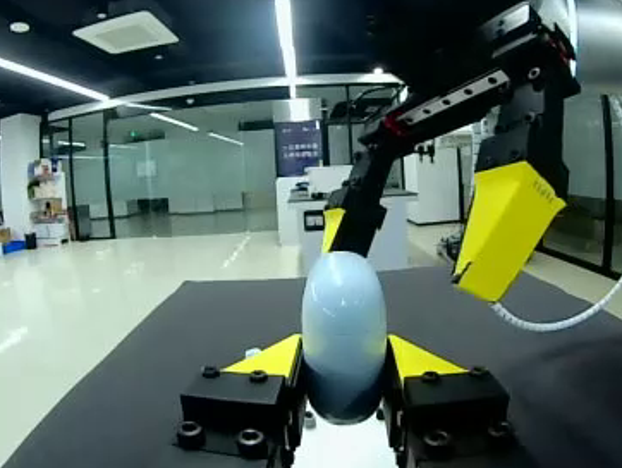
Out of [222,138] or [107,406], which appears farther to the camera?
[222,138]

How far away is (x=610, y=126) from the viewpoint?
80.18 inches

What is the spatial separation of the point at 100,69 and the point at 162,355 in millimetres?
5156

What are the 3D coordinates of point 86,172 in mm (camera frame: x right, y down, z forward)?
(-3652, -883, 4983)

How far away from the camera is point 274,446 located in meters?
0.072

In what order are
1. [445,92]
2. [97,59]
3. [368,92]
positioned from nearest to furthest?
[445,92] → [97,59] → [368,92]

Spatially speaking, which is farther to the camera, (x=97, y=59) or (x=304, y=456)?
(x=97, y=59)

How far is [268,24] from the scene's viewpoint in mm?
3578

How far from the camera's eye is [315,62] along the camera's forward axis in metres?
4.800

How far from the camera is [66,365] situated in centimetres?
155.2

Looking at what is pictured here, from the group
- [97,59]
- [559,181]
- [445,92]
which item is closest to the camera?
[559,181]

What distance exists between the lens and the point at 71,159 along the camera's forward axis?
16.240ft

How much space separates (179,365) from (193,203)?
4.962 meters

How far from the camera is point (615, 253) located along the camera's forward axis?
6.851 feet

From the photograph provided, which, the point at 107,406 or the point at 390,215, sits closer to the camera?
the point at 107,406

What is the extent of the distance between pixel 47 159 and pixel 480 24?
6290 mm

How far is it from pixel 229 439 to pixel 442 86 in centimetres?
16.7

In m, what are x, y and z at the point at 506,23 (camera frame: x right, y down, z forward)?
(0.074, -0.081, 0.108)

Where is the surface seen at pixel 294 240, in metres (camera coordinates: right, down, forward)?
(-0.188, 0.070, 4.154)

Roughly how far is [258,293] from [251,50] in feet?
14.306

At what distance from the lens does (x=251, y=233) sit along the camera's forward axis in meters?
4.961

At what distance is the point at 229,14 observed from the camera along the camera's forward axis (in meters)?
3.258
